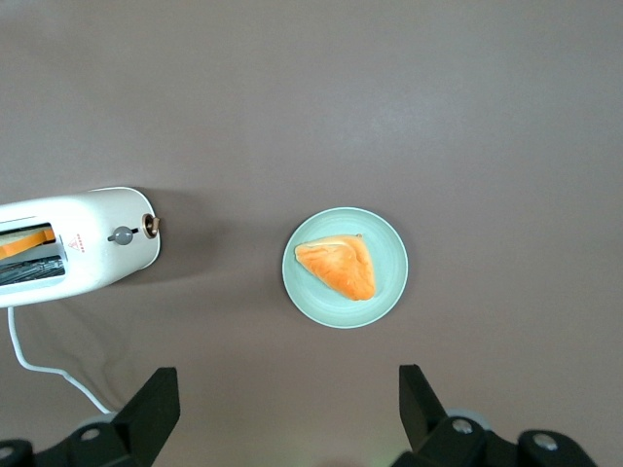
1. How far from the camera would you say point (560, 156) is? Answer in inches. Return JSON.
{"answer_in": 22.8}
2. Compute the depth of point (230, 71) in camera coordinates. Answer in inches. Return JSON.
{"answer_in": 22.5}
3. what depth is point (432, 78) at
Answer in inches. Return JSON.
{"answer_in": 22.3}
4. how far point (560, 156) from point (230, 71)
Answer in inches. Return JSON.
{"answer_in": 20.8}
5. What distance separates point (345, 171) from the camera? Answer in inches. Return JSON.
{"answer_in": 23.3}
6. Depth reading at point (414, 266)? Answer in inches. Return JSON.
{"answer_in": 24.2}
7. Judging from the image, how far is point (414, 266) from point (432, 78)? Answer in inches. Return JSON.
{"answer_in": 11.6}
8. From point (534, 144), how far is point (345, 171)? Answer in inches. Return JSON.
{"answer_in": 11.7}
